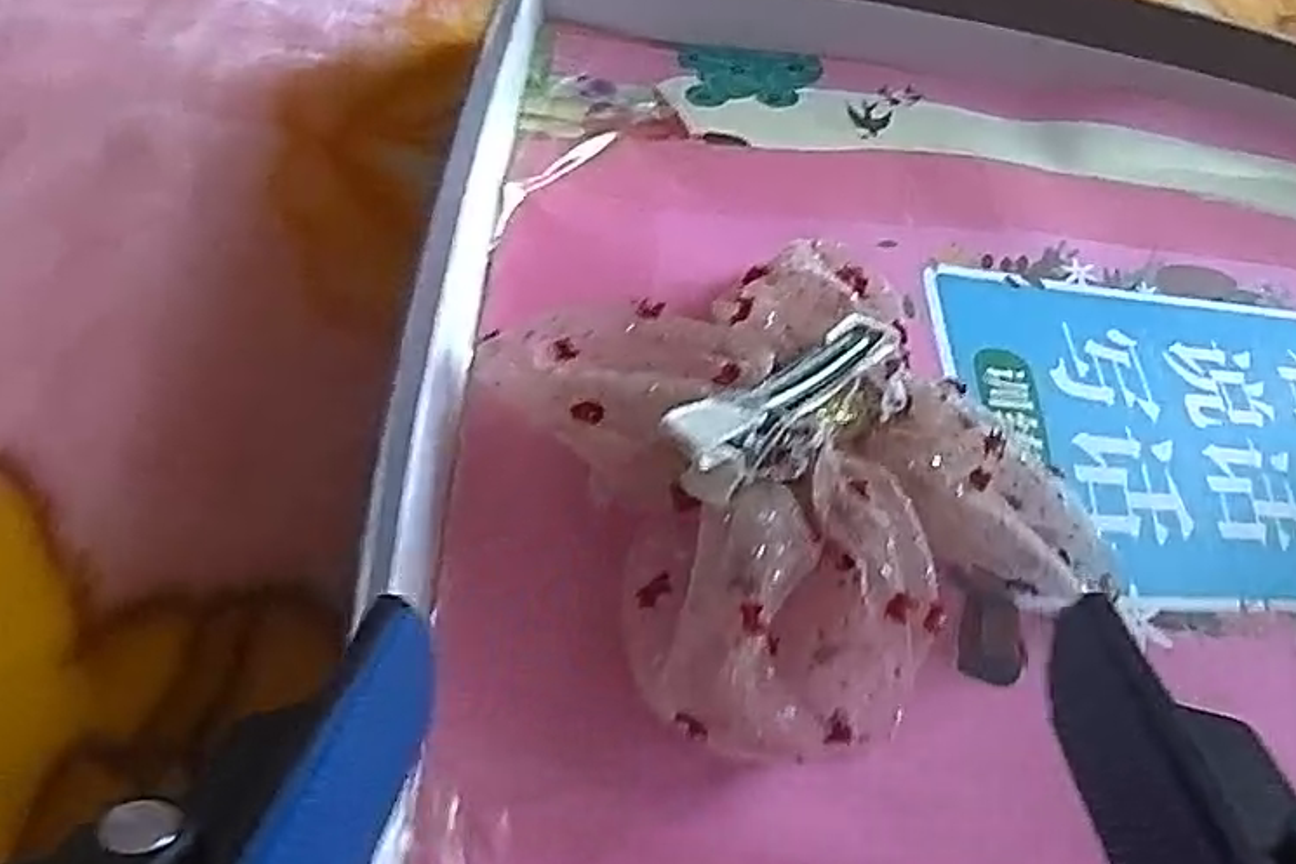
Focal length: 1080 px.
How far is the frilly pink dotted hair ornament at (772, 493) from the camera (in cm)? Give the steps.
True span ≈ 6.3 cm
Edge pixels: (624, 570), (963, 395)
Apparent span = sqrt((963 - 624)^2 + (570 - 395)^2) = 382 px
Depth = focal length * true span / apparent span = 1080 * 6.3 / 382 = 17.8 cm
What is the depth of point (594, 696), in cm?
16.5
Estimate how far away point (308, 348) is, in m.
0.199
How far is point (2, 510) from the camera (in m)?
0.160
